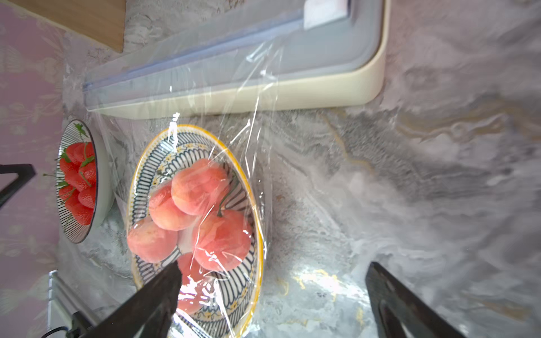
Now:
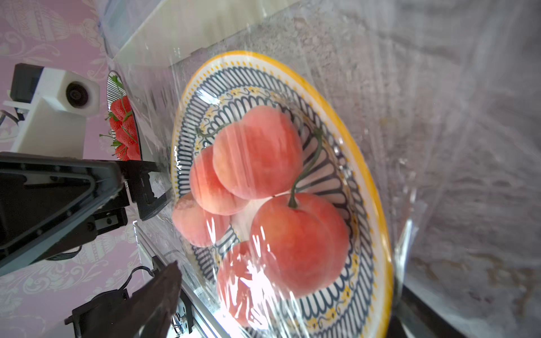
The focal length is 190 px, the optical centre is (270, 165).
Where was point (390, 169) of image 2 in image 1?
[283, 223]
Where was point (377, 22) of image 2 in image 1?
[276, 147]
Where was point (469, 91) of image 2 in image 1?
[310, 189]
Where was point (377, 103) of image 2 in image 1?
[276, 187]
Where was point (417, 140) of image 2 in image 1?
[293, 209]
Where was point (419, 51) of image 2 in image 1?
[291, 166]
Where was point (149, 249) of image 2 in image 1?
[69, 304]
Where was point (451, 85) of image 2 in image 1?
[304, 184]
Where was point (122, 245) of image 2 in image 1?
[28, 302]
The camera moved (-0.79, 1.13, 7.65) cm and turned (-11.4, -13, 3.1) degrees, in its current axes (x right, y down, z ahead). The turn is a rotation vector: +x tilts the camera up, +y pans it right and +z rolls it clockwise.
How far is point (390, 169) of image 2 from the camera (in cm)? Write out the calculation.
Match in image 1: (283, 223)
Lens distortion: small
Corrected for the turn = (283, 223) rotated by (11.4, 13, -3.1) degrees = (329, 183)
Shift in x = 329 - 390 = -61 px
Pixels from centre = 329 - 270 = 59 px
Depth = (focal length * move right - pixels from centre * move ahead) / shift = (190 * (-0.79) - 59 * 7.65) / (-61) = (-150.1 - 451.35) / (-61) = -601.45 / (-61) = 9.9 cm
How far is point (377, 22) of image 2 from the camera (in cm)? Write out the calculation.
Match in image 1: (276, 147)
Lens distortion: small, but non-square pixels can throw off triangulation
Estimated depth ~ 9.0 cm
